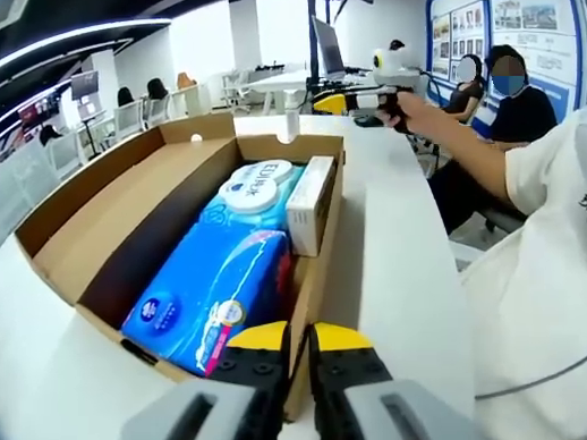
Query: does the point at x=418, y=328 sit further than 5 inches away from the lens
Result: Yes.
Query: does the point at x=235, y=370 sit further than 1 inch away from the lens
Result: Yes.
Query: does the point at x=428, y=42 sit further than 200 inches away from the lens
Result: No.
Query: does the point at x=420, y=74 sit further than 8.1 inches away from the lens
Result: Yes.
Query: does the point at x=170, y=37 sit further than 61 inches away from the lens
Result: Yes.
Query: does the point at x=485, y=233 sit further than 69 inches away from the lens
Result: No.
